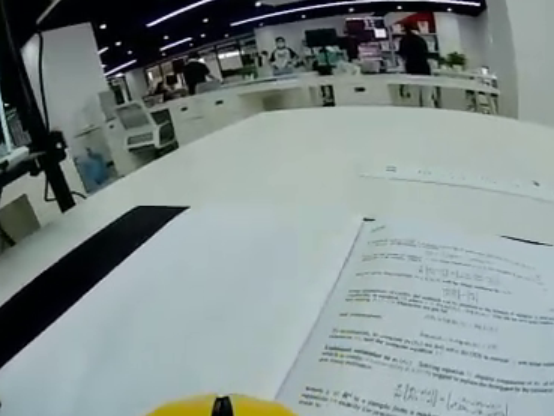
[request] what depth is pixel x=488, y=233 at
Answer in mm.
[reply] It's about 226 mm away.
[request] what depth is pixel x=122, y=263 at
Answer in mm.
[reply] It's about 257 mm away.
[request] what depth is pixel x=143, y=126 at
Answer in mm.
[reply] It's about 2934 mm away.
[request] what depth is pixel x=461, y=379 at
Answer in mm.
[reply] It's about 108 mm away.
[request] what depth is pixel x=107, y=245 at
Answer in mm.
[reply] It's about 302 mm away.
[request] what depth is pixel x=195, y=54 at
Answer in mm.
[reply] It's about 5319 mm away.
